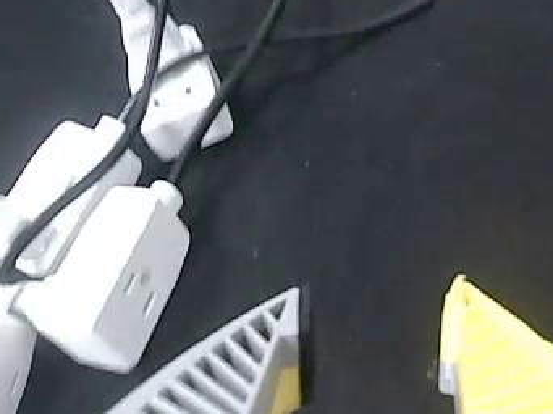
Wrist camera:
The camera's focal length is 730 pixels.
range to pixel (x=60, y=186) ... 235 mm
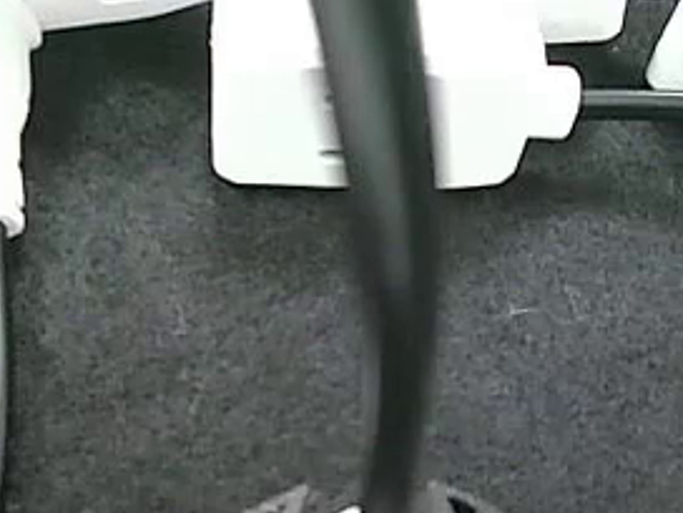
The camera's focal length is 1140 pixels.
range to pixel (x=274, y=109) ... 170 mm
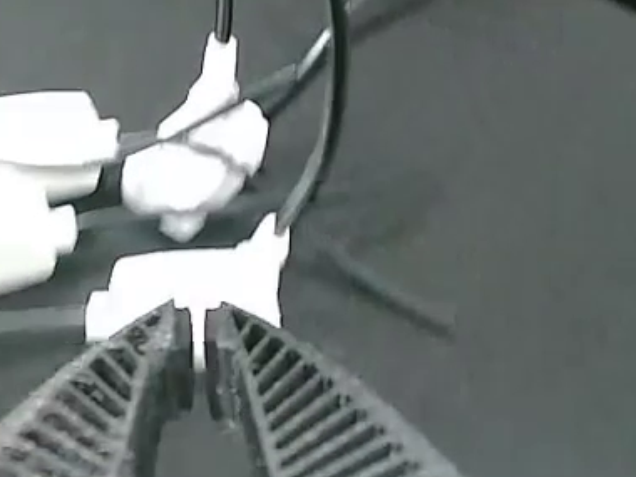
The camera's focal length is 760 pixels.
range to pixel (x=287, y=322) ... 246 mm
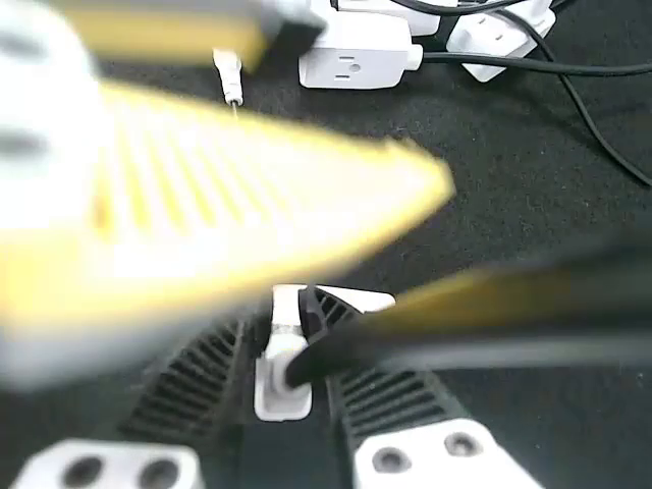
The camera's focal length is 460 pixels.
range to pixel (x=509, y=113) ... 229 mm
